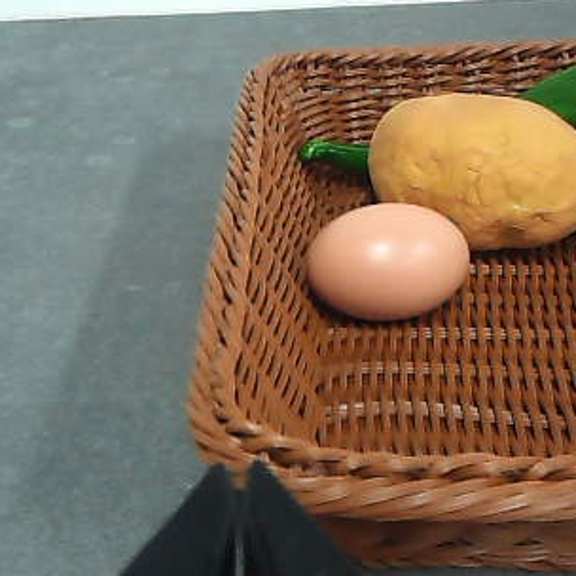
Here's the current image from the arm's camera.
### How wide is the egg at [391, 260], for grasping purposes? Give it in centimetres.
5.8 cm.

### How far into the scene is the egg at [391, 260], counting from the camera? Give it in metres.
0.300 m.

